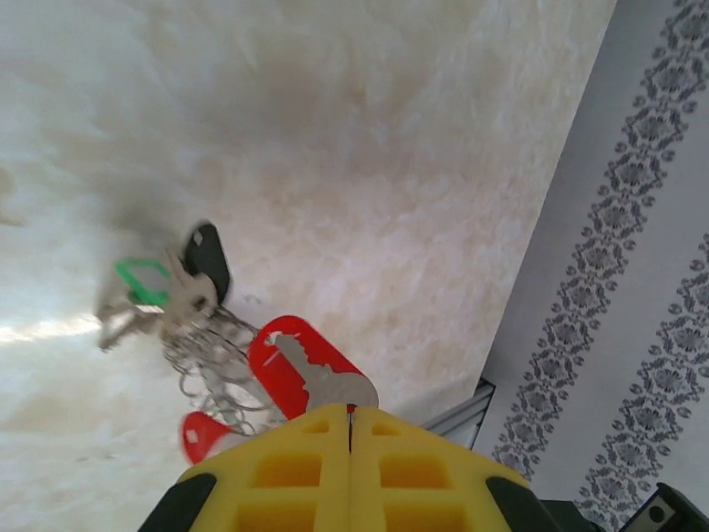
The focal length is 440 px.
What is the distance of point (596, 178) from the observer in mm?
605

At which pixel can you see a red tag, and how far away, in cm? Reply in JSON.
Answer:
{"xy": [301, 371], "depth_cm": 12.0}

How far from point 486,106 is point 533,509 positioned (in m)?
0.40

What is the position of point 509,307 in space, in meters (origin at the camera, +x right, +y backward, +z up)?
(0.260, -0.699, -0.061)

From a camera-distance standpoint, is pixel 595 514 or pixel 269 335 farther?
pixel 595 514

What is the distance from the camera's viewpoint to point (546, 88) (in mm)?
469

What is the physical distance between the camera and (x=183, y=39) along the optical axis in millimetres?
203

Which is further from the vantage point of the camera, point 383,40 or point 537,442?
point 537,442

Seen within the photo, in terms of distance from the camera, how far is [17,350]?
203 mm

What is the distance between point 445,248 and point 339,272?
149 millimetres

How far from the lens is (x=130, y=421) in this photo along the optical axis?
0.854 feet

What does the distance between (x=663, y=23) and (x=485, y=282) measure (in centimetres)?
39.6

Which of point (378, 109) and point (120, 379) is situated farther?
point (378, 109)

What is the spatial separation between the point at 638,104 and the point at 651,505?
0.56m

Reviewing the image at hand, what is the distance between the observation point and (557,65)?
1.537 ft

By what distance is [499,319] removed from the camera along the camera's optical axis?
24.56 inches

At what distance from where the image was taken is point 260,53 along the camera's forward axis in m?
0.23

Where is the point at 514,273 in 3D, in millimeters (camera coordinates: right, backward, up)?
(231, -599, -5)
